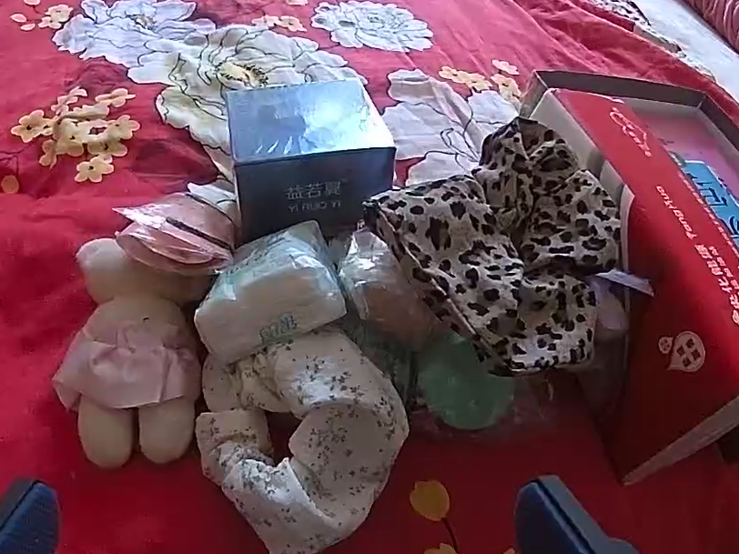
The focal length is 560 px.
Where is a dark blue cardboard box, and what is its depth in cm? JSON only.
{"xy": [307, 159], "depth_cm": 23.9}
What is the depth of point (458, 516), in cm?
20.8
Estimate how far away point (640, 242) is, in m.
0.199
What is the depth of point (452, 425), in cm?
22.0
